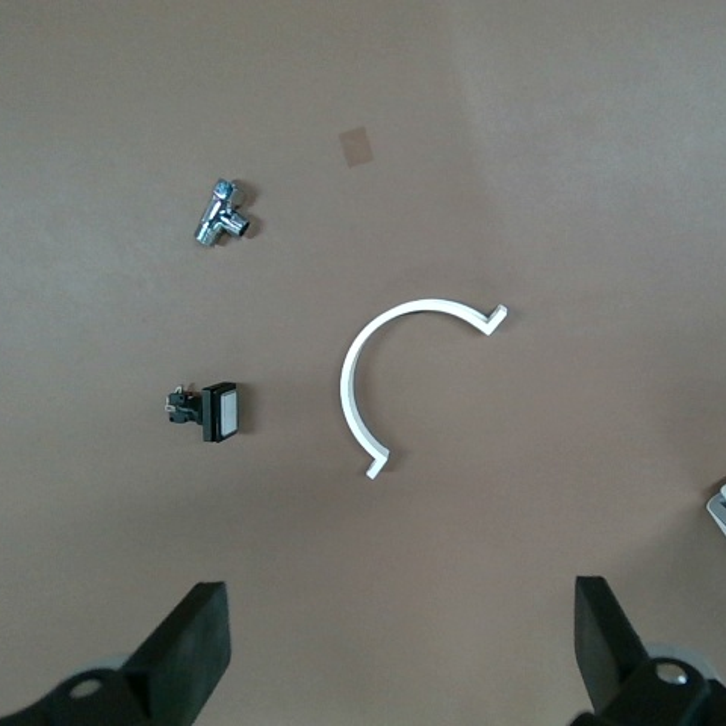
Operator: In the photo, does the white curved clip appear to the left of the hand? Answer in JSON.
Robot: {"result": false}
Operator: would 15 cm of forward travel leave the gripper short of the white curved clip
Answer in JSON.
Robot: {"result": true}
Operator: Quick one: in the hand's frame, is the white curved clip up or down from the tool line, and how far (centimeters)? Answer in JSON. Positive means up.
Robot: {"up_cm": 7.1}
